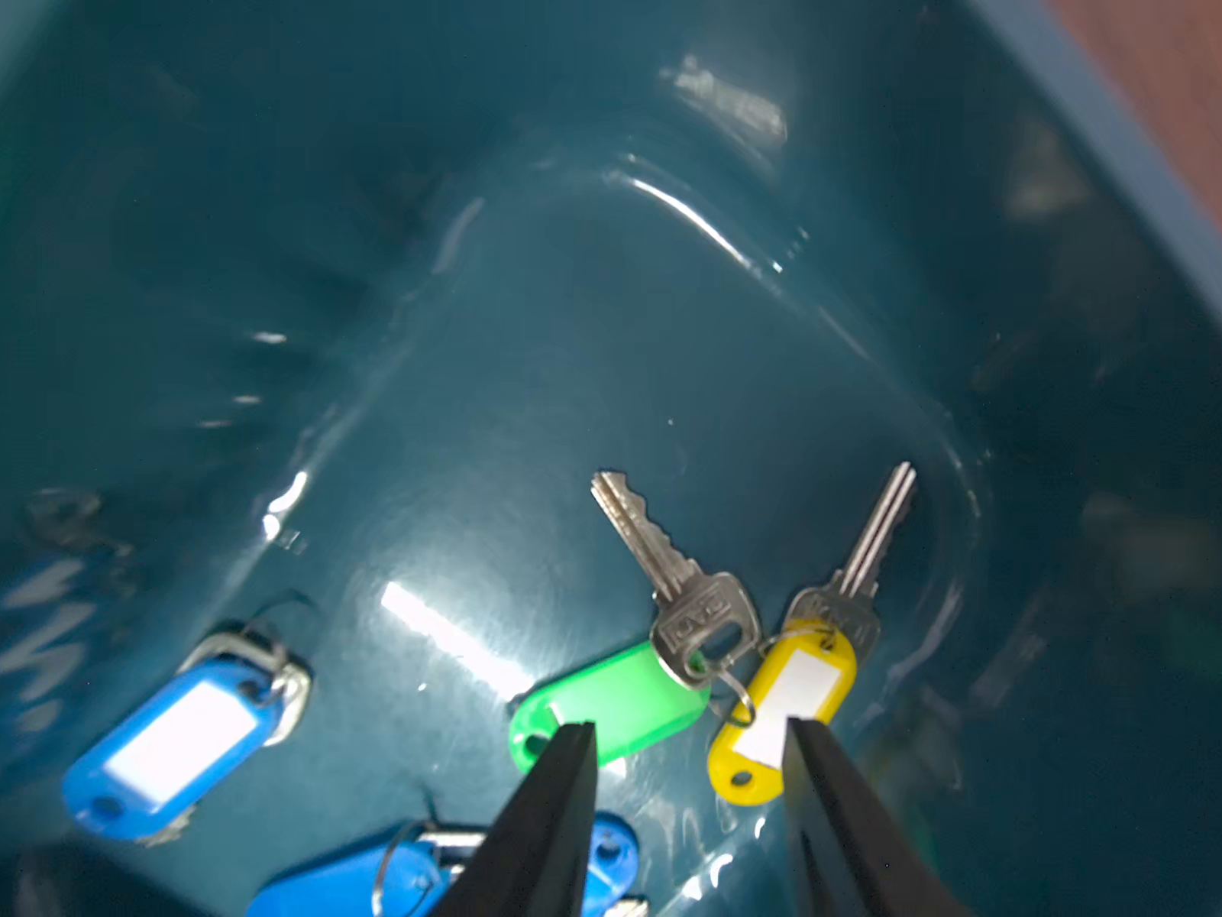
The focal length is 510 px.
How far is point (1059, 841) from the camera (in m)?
0.09
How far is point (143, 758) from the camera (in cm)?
10.7
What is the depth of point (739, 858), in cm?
13.4
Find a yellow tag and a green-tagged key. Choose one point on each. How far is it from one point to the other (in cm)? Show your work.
Yellow tag: pixel (802, 682), depth ≈ 12.7 cm
Green-tagged key: pixel (639, 708), depth ≈ 12.5 cm
Gap in the image plane ≈ 4.0 cm
Depth gap = 12.7 - 12.5 = 0.2 cm
Total distance = sqrt(gap in the image plane^2 + depth gap^2) = sqrt(4.0^2 + 0.2^2) = 4.0 cm
